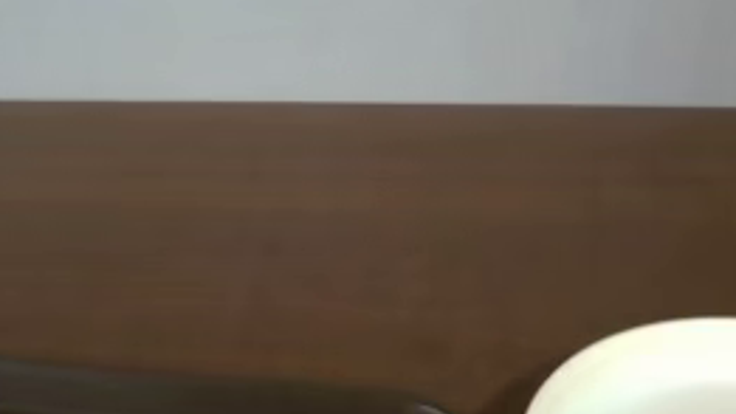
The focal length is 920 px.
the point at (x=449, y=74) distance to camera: 62.7 centimeters.
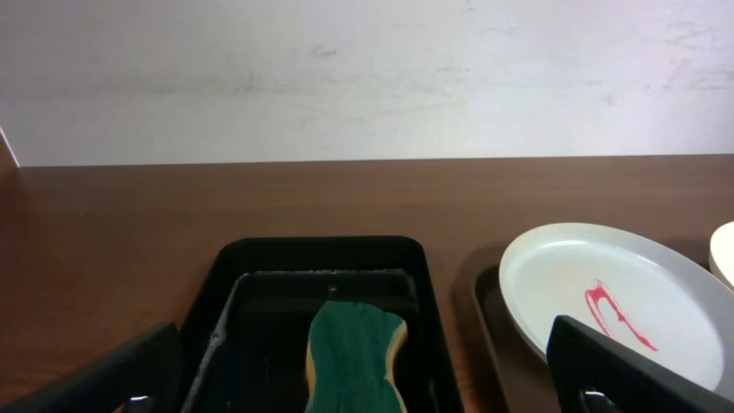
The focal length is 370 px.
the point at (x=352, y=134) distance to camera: 61.2 centimeters.
